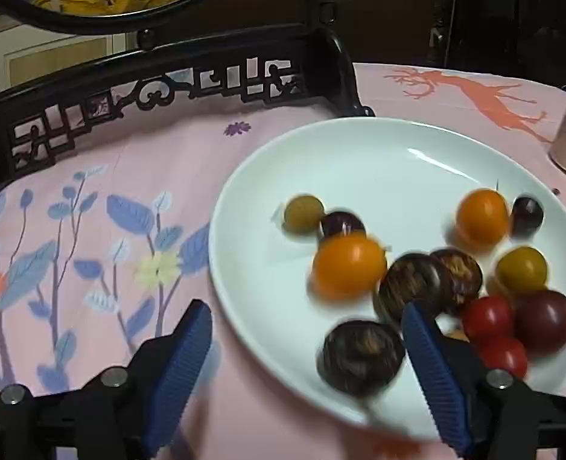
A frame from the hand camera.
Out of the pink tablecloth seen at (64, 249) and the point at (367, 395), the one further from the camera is the pink tablecloth seen at (64, 249).
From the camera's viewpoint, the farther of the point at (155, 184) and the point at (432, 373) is the point at (155, 184).
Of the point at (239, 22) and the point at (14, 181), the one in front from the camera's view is the point at (14, 181).
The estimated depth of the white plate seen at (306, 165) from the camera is 28.0 cm.
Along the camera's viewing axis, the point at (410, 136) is 30.0 cm out.
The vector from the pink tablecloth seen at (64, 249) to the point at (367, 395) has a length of 22.3 cm.
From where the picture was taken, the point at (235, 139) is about 34.0 cm away.
